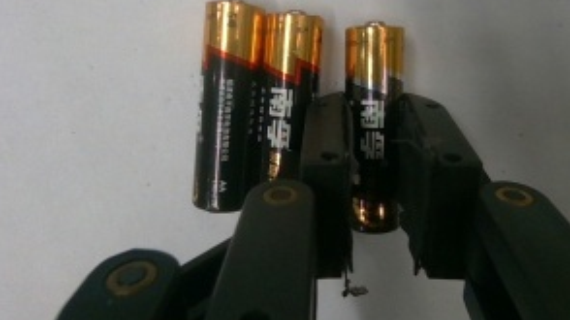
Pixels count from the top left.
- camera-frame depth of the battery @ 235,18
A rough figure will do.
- Approximately 10 centimetres.
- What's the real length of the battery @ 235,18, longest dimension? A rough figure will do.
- It measures roughly 5 centimetres.
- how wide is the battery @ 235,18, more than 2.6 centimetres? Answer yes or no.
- No
